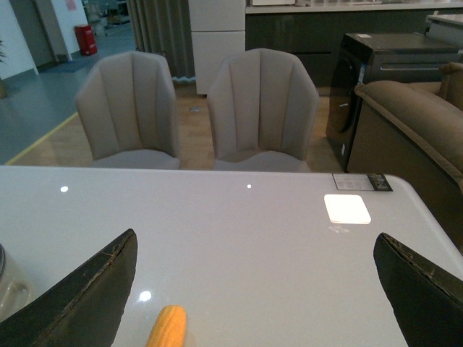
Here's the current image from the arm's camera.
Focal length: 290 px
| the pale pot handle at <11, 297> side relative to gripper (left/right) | left |
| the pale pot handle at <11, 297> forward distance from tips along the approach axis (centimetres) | 16 |
